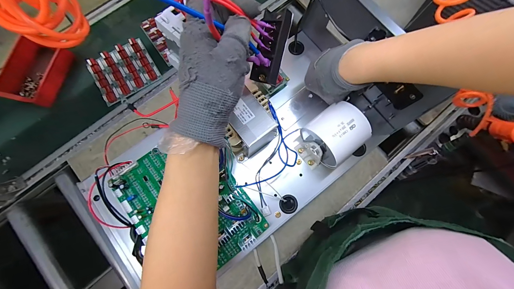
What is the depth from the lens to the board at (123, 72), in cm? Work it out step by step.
Edge pixels: (96, 84), (149, 54)
Real size across the line of sight ≈ 19.2 cm
Apparent size = √((149 - 96)² + (84 - 54)²) = 61 px
Focal length ≈ 220 px
Distance = focal length × real size / apparent size = 220 × 19.2 / 61 = 69.2 cm
